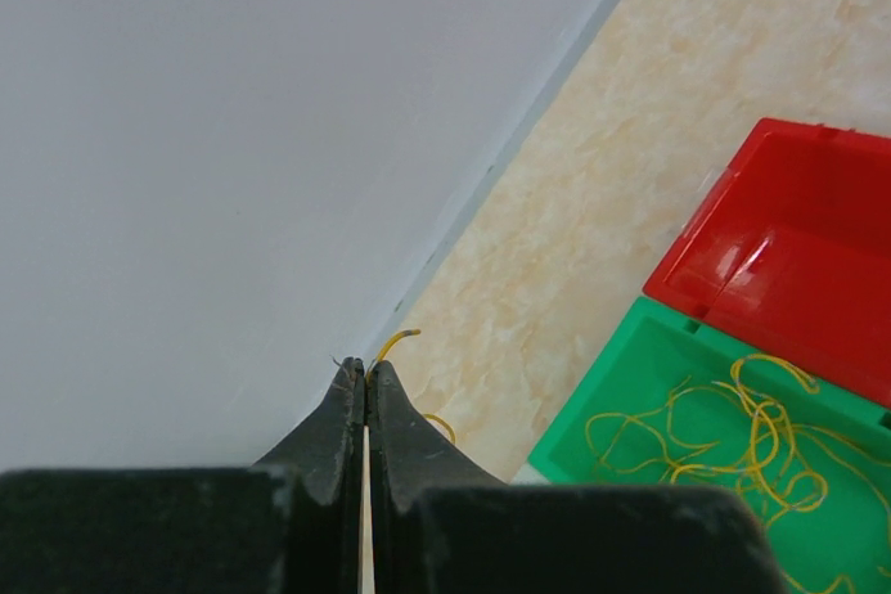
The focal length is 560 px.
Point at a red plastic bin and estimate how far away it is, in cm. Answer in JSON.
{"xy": [782, 266], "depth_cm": 34.6}
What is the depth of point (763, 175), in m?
0.320
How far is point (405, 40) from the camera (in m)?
0.449
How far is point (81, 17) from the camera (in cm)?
33.2
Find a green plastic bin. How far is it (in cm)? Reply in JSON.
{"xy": [665, 350], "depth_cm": 34.0}
